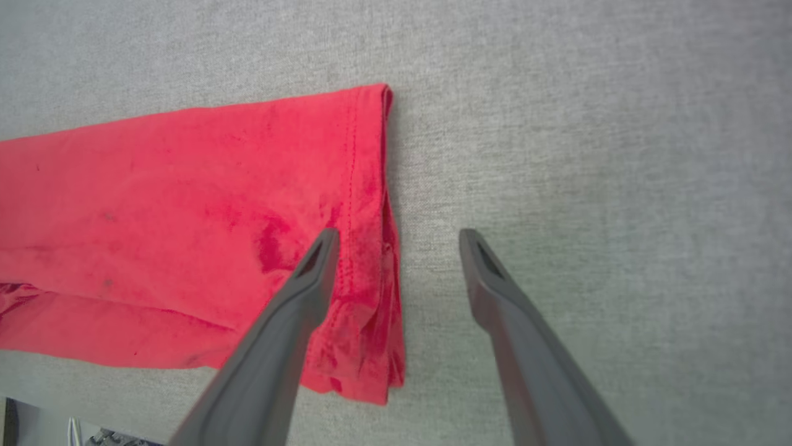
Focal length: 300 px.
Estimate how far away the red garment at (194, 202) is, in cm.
15.9
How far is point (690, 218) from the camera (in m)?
0.107
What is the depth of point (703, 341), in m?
0.105
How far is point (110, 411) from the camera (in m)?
0.185
